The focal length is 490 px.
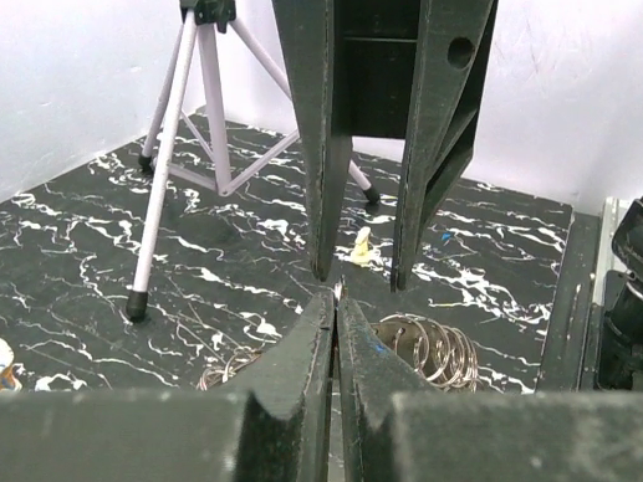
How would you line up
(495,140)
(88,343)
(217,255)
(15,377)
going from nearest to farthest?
1. (15,377)
2. (88,343)
3. (217,255)
4. (495,140)

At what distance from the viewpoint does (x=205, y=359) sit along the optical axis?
455 mm

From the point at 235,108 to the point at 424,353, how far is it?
26.68 inches

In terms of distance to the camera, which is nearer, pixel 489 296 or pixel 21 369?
pixel 21 369

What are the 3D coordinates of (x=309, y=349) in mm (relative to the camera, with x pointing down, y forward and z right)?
(22, 98, -2)

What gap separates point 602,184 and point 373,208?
34.3 centimetres

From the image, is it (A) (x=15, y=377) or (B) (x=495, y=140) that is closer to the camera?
(A) (x=15, y=377)

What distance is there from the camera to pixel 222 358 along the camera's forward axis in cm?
45.7

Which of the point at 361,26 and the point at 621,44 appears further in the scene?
the point at 621,44

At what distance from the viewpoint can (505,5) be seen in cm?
63.6

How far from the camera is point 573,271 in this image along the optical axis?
0.580m

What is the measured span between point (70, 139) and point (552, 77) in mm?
709

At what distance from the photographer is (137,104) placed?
0.847m

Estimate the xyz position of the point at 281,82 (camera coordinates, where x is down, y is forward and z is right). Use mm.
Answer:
(-184, 572, -46)

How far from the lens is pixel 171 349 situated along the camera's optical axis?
465 mm

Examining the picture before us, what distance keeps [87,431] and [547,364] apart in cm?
49.8

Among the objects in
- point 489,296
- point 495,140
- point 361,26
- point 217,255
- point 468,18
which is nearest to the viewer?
point 468,18

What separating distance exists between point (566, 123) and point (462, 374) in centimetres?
43.8

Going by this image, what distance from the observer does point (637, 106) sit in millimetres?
626

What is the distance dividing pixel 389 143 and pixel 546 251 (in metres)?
0.325

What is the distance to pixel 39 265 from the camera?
1.856ft

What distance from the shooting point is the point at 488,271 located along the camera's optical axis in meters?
0.570

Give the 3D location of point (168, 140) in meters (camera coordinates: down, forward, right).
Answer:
(-0.100, 0.493, -0.152)
